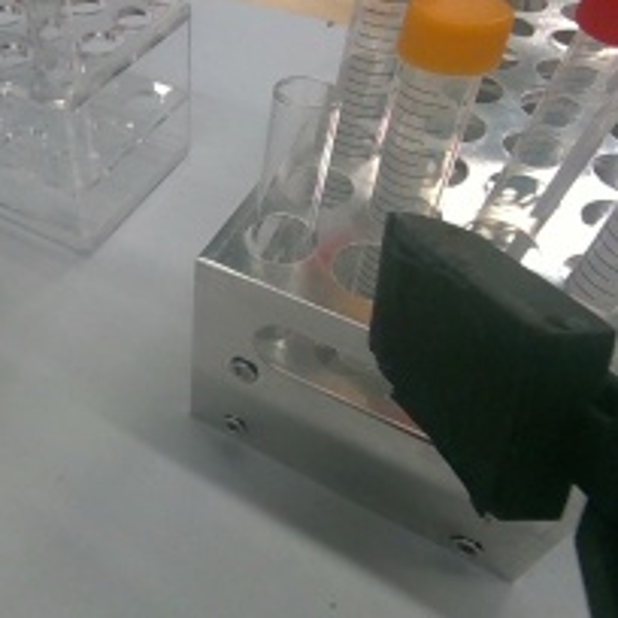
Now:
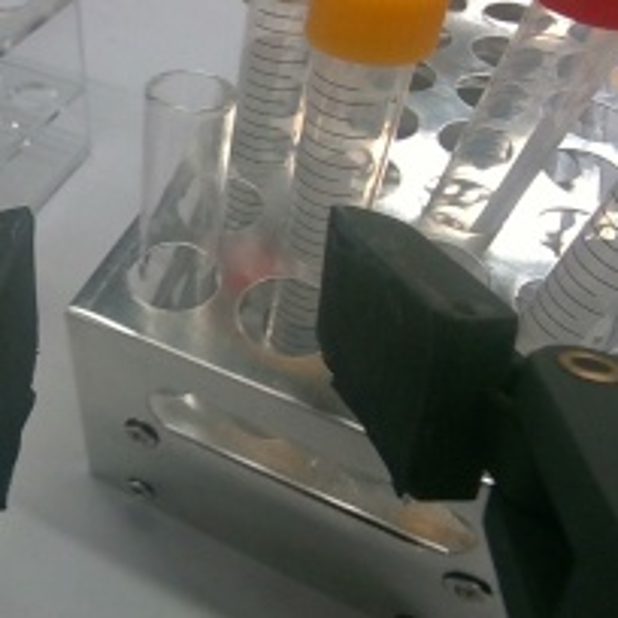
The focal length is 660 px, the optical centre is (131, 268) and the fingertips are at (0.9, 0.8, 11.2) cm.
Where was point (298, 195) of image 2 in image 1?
[383, 178]
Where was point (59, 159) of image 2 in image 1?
[162, 156]
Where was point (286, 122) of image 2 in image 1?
[373, 123]
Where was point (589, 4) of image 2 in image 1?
out of view
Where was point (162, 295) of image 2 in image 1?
[270, 252]
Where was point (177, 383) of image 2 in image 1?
[281, 321]
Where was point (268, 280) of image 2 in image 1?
[354, 245]
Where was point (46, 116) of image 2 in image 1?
[156, 119]
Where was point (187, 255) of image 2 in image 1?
[290, 223]
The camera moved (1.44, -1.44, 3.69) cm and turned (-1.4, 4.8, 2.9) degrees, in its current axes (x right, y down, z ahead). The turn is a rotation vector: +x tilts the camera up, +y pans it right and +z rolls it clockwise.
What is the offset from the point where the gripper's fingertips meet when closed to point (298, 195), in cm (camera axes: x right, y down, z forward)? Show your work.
Match in image 1: (383, 178)
Lens distortion: small
Corrected for the turn = (383, 178) rotated by (1.4, -4.8, -2.9) degrees = (317, 153)
Parallax in y = 153 − 195 = -42 px
Pixels from centre = 153 − 268 = -115 px
Depth = (focal length × move down − pixels from centre × move ahead) / parallax = (660 × (-1.44) − (-115) × 3.69) / (-42) = (-950.4 − (-424.35)) / (-42) = -526.05 / (-42) = 12.5 cm
Right of the camera = (x − centre x) × depth / focal length = (298 − 131) × 12.5 / 660 = 3.2 cm
Down from the camera = (y − centre y) × depth / focal length = (195 − 268) × 12.5 / 660 = -1.4 cm
From the fingertips = (right, down, depth) − fingertips = (3.2, -1.4, 12.5) − (0.9, 0.8, 11.2) = (2.3, -2.2, 1.3) cm
Between the fingers? no
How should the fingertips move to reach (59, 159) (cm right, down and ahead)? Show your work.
Match in image 1: (162, 156)
Lens distortion: small
Corrected for the turn = (162, 156) rotated by (1.4, -4.8, -2.9) degrees = (101, 139)
Parallax in x = 101 − 59 = 42 px
Pixels from centre = 101 − 131 = -30 px
Depth = (focal length × move right − pixels from centre × move ahead) / parallax = (660 × 1.44 − (-30) × 3.69) / 42 = (950.4 − (-110.7)) / 42 = 1061.1 / 42 = 25.3 cm
Right of the camera = (x − centre x) × depth / focal length = (59 − 131) × 25.3 / 660 = -2.8 cm
Down from the camera = (y − centre y) × depth / focal length = (159 − 268) × 25.3 / 660 = -4.2 cm
From the fingertips = (right, down, depth) − fingertips = (-2.8, -4.2, 25.3) − (0.9, 0.8, 11.2) = (-3.7, -5.0, 14.1) cm
Between the fingers? no
